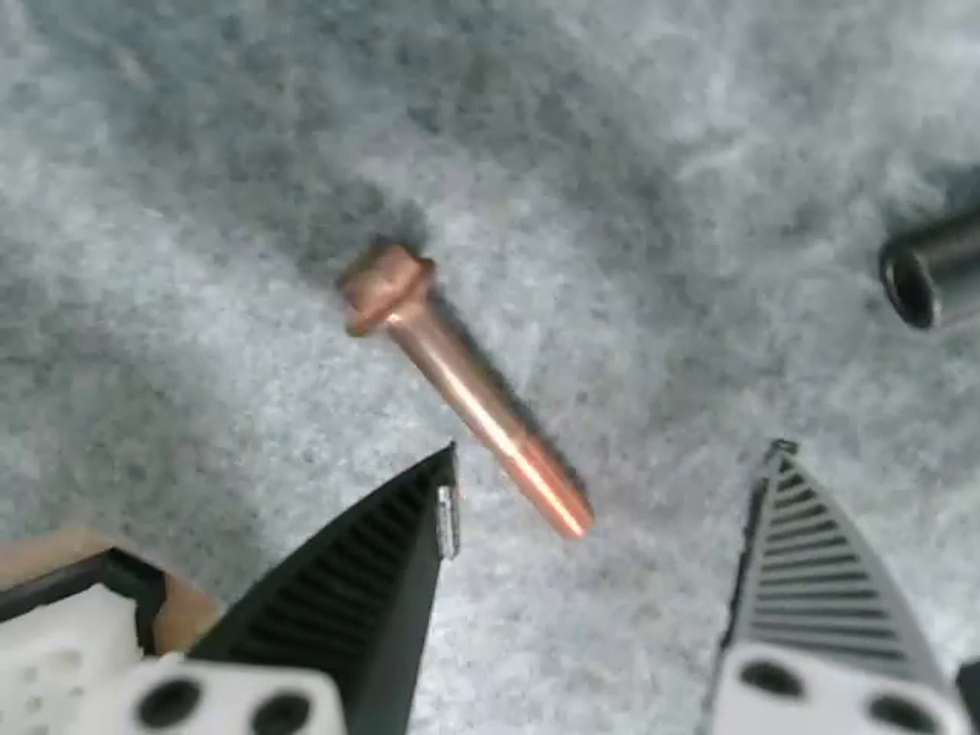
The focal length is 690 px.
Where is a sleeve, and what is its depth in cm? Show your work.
Location: (934, 268)
Endpoints: (923, 224), (959, 319)
Apparent span = √((959 − 923)² + (319 − 224)²) = 102 px
Actual span ≈ 1.9 cm
Depth = focal length × actual span / apparent span = 690 × 1.9 / 102 = 12.9 cm
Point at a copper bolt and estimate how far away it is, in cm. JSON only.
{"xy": [461, 385], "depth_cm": 13.8}
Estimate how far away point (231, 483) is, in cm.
15.1
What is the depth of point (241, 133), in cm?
12.6
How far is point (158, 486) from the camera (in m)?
0.150
